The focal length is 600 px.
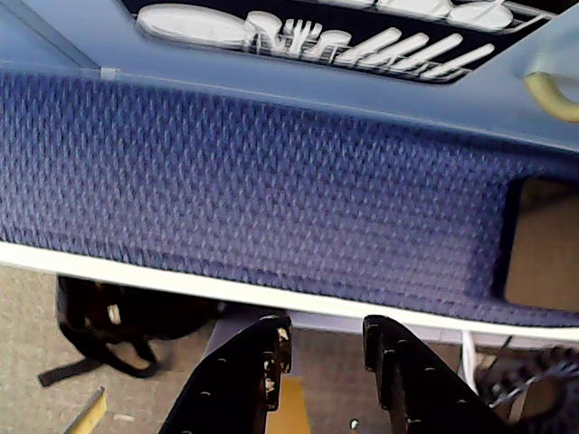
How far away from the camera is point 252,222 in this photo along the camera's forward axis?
28.7cm

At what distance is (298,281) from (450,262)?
0.250ft

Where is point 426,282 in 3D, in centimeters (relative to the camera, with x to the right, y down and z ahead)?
(5.8, 3.4, 29.6)

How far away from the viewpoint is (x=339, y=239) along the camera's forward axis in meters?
0.290

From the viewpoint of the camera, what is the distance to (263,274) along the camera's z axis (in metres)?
0.291

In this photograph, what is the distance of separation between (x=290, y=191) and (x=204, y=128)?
50mm

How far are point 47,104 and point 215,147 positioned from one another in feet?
0.273

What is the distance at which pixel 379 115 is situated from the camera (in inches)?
11.10

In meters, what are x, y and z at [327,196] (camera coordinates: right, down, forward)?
(0.008, -0.009, 0.286)

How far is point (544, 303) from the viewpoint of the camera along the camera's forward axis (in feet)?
0.959

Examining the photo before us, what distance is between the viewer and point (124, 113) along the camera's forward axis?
0.276m

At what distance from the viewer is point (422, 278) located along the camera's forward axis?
296mm

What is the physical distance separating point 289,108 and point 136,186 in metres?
0.082

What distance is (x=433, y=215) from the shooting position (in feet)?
0.951

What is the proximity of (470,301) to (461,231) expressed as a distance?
38 millimetres

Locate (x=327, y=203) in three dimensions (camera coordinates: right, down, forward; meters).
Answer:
(0.008, -0.005, 0.287)

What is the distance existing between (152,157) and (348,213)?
0.098m

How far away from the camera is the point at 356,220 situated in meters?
0.289
